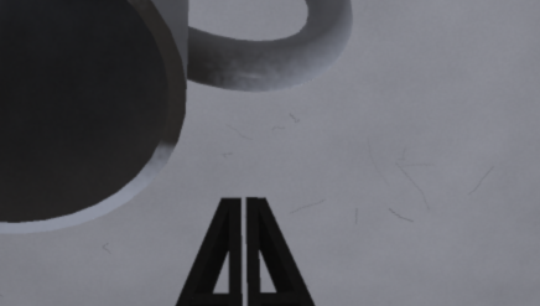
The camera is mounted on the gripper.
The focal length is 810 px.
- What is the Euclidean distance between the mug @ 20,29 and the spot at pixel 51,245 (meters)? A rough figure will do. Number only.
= 0.12
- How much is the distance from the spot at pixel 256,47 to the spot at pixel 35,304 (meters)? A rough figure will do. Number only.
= 0.21
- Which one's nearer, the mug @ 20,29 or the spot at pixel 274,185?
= mug @ 20,29
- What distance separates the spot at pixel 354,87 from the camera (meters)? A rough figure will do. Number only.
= 0.27
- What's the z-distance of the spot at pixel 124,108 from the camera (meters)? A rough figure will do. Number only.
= 0.17
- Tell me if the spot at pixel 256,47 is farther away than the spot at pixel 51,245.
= Nope.
